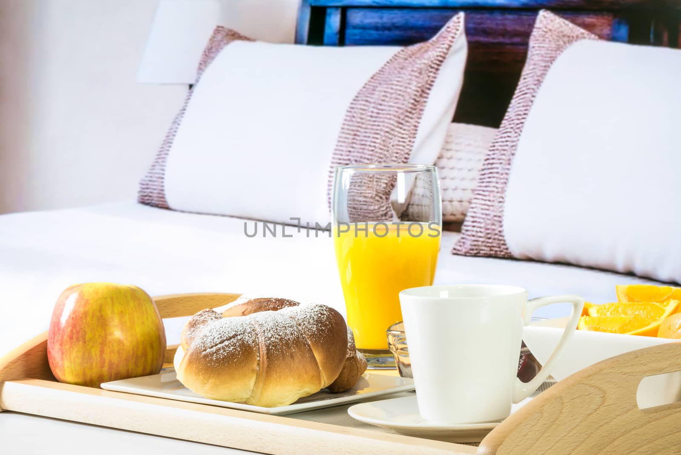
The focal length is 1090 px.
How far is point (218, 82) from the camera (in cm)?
186.7
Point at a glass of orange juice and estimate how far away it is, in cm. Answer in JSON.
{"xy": [383, 244], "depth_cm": 97.6}
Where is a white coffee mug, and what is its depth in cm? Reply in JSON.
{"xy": [473, 349], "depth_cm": 68.0}
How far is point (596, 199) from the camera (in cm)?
134.8
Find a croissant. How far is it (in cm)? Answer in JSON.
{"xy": [263, 352], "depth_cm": 73.7}
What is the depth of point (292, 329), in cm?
75.2
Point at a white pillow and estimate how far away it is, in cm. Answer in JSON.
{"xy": [298, 122], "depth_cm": 170.1}
